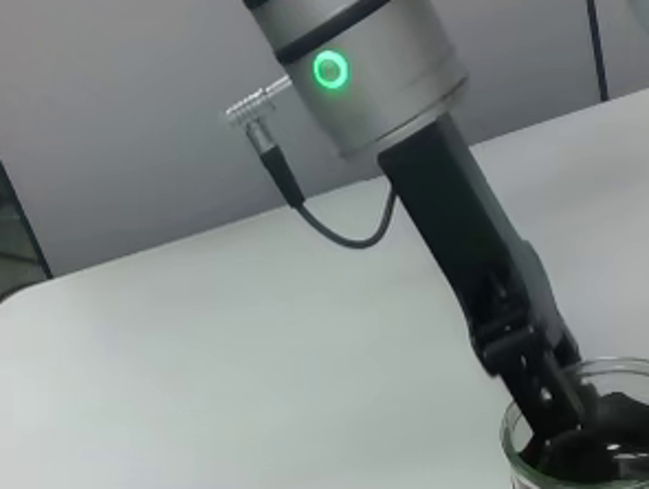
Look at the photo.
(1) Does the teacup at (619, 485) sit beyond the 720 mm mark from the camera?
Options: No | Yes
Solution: No
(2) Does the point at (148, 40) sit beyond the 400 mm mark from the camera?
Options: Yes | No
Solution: Yes
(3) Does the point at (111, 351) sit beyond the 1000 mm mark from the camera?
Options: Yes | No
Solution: No
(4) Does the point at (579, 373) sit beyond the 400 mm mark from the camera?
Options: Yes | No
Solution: Yes
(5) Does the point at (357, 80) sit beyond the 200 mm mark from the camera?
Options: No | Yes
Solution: Yes
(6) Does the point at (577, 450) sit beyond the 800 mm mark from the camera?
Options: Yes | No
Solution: No
